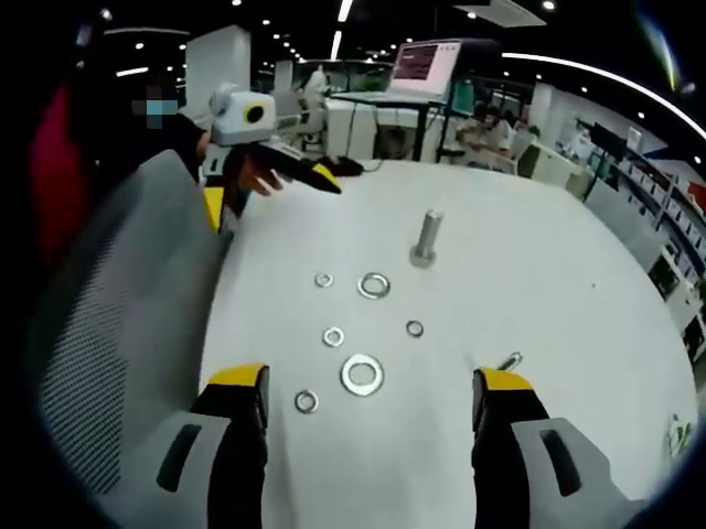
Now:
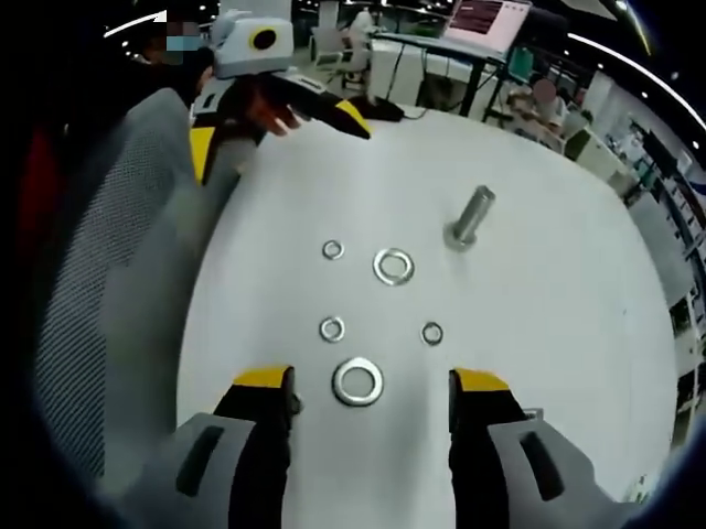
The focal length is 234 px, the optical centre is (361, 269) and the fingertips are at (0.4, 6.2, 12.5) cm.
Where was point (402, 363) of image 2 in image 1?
[395, 354]
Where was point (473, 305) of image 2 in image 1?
[444, 303]
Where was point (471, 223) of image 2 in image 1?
[428, 241]
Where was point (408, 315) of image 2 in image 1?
[392, 318]
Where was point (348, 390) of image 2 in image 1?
[354, 383]
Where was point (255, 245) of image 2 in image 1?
[257, 283]
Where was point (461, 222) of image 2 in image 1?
[421, 243]
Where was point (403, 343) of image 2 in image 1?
[392, 339]
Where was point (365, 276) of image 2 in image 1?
[352, 295]
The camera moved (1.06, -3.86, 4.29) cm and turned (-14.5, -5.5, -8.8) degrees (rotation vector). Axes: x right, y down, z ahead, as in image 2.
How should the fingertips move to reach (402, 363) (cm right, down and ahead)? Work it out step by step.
Match in image 1: (395, 354)
Lens distortion: small
With the camera's turn undone = (395, 354) rotated by (14.5, 5.5, 8.8) degrees = (407, 298)
Parallax in y = 298 - 363 = -65 px
Pixels from centre = 298 - 269 = 29 px
Depth = (focal length * move down - pixels from centre * move ahead) / parallax = (234 * (-3.86) - 29 * 4.29) / (-65) = (-903.24 - 124.41) / (-65) = -1027.65 / (-65) = 15.8 cm
Right of the camera ≈ 2.9 cm
Down from the camera ≈ 6.8 cm
From the fingertips = (right, down, depth) - fingertips = (2.9, 6.8, 15.8) - (0.4, 6.2, 12.5) = (2.5, 0.6, 3.3) cm
Between the fingers? no
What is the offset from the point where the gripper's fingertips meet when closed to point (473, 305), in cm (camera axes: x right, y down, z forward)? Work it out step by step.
Match in image 1: (444, 303)
Lens distortion: small
With the camera's turn undone = (444, 303) rotated by (14.5, 5.5, 8.8) degrees = (467, 258)
Parallax in y = 258 - 305 = -47 px
Pixels from centre = 258 - 269 = -11 px
Depth = (focal length * move down - pixels from centre * move ahead) / parallax = (234 * (-3.86) - (-11) * 4.29) / (-47) = (-903.24 - (-47.19)) / (-47) = -856.05 / (-47) = 18.2 cm
Right of the camera ≈ 9.6 cm
Down from the camera ≈ 3.1 cm
From the fingertips = (right, down, depth) - fingertips = (9.6, 3.1, 18.2) - (0.4, 6.2, 12.5) = (9.2, -3.1, 5.7) cm
Between the fingers? no
